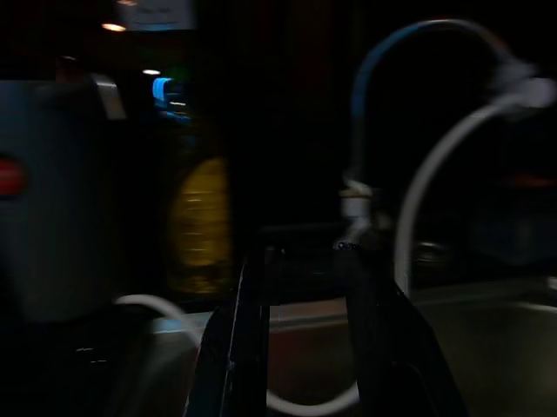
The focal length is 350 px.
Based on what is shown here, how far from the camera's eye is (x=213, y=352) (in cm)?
6.7

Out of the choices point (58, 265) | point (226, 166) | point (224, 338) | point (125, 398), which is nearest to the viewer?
point (224, 338)

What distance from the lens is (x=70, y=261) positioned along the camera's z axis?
361 mm

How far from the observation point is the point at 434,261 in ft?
1.589

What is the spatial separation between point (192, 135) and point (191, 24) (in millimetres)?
146

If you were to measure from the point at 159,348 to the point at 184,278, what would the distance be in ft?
0.306

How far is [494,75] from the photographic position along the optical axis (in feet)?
1.224

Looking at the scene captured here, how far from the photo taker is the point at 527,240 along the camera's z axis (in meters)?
0.481

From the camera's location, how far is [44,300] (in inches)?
14.24

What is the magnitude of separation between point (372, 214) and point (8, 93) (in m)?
0.385

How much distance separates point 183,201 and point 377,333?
384 mm

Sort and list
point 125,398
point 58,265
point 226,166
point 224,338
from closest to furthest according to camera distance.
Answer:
point 224,338, point 125,398, point 58,265, point 226,166

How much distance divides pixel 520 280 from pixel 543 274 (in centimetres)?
3.6

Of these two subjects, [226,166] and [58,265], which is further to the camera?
[226,166]

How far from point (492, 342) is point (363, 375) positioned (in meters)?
0.475

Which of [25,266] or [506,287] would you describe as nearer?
[25,266]

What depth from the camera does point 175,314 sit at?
39.2cm

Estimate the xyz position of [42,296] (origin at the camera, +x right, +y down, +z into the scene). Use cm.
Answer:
(-24.3, 9.8, 36.0)

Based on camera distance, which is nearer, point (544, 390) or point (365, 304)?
point (365, 304)

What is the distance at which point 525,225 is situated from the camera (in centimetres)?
47.7

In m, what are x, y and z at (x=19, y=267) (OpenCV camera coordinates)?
(-0.262, 0.066, 0.353)

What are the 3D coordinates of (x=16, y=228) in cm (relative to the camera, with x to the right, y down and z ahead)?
(-25.5, 2.6, 34.0)

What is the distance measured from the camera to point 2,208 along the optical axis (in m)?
0.333
